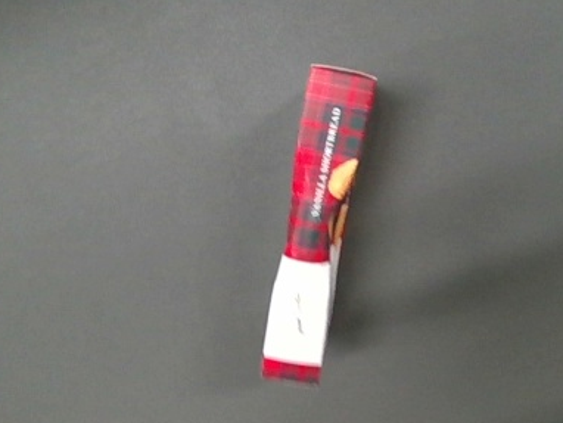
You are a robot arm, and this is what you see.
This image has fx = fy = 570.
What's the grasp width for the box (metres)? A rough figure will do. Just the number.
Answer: 0.04
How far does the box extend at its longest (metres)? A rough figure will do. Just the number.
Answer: 0.20
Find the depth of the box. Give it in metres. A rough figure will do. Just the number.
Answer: 0.36
